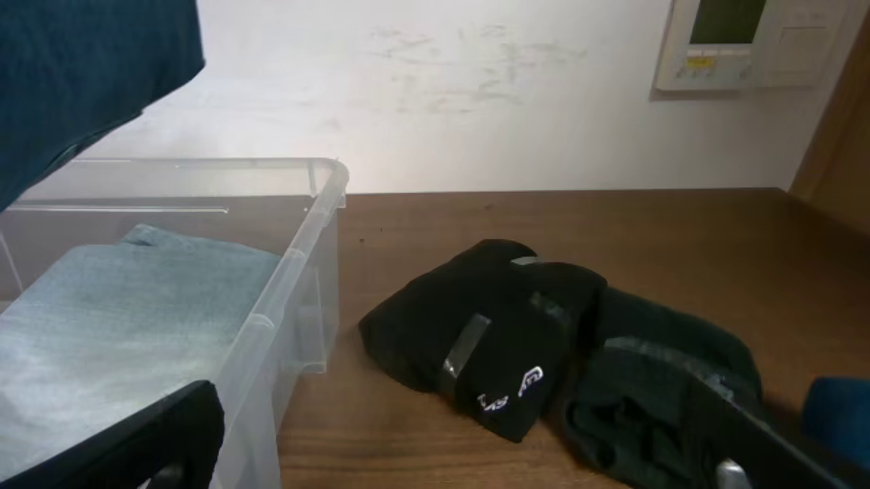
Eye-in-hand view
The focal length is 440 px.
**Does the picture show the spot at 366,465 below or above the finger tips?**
Below.

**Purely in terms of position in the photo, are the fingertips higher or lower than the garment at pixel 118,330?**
Lower.

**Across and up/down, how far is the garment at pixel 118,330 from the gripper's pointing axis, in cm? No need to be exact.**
20 cm to the left, 10 cm down.

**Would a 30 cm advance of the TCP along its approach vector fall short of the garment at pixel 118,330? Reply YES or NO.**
NO.

